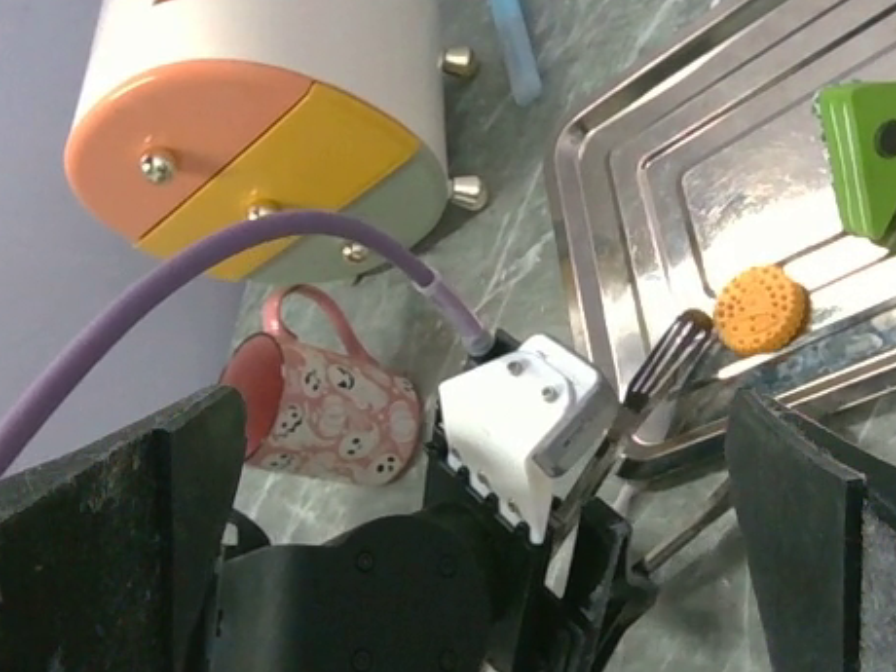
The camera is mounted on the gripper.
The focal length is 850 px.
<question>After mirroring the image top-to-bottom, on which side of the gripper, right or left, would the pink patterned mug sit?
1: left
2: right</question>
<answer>1</answer>
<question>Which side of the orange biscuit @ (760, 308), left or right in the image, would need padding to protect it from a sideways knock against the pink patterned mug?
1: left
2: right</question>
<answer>1</answer>
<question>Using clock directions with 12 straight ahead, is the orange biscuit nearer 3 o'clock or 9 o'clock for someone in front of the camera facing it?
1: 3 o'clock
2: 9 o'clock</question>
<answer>2</answer>
